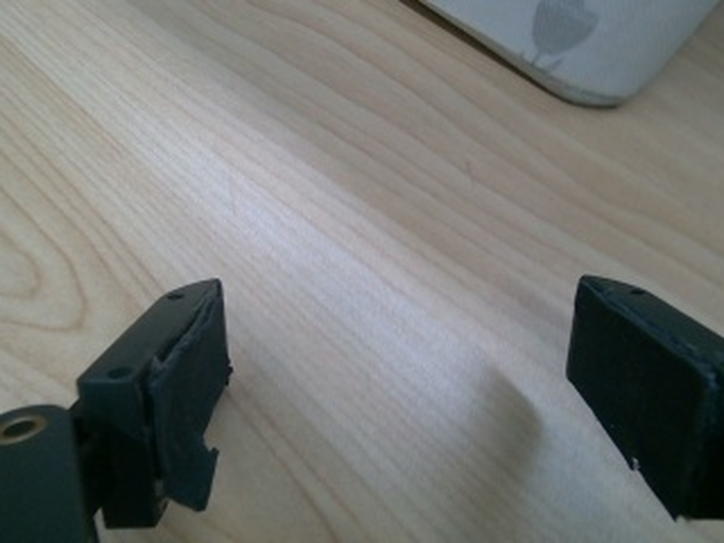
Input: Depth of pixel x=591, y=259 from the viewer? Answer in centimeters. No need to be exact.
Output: roughly 14 cm
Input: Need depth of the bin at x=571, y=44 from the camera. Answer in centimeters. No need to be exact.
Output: roughly 15 cm
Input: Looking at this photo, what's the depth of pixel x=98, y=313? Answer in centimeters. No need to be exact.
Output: roughly 11 cm
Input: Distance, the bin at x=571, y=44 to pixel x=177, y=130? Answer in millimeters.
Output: roughly 120 mm
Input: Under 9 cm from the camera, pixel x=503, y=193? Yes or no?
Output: no
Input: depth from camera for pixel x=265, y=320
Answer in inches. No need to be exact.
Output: roughly 5 in
